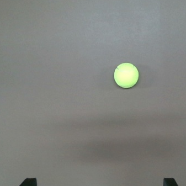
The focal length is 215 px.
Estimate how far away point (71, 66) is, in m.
0.591
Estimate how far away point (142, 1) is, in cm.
56.0
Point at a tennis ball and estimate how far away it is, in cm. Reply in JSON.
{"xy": [126, 75], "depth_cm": 55.8}
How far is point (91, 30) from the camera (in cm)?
57.6
